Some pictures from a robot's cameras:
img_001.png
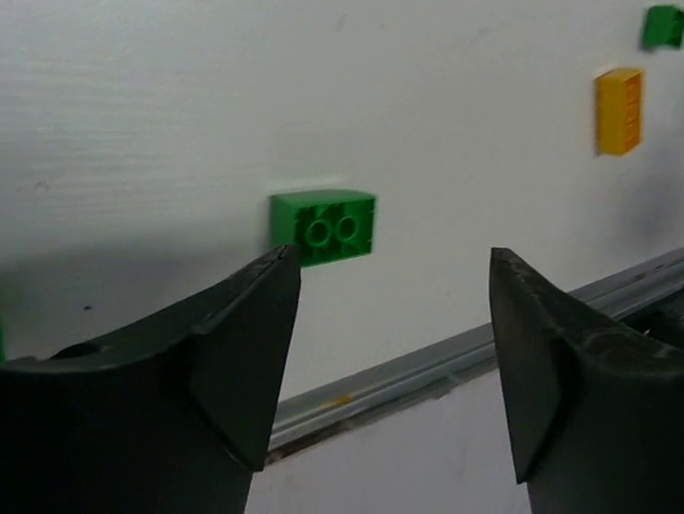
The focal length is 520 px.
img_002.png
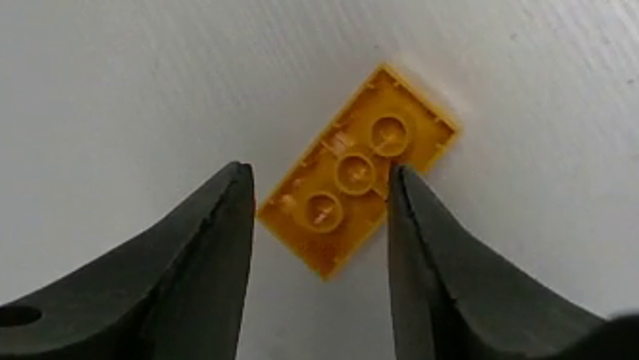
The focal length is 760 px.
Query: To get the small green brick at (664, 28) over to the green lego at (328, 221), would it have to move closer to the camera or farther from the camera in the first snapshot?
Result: closer
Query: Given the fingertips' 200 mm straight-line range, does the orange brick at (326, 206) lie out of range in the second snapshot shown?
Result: no
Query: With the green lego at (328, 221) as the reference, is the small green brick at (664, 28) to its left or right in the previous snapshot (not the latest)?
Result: right
